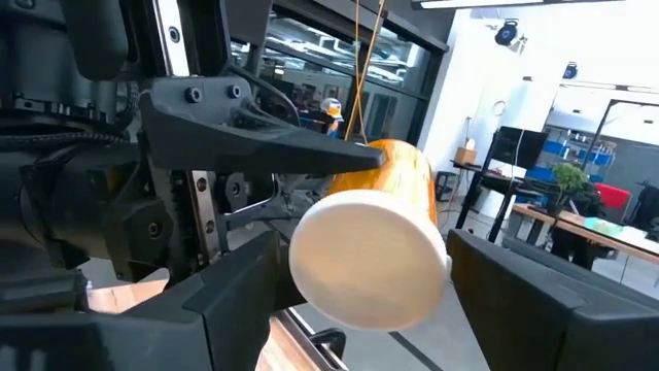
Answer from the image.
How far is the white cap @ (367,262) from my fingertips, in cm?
1.6
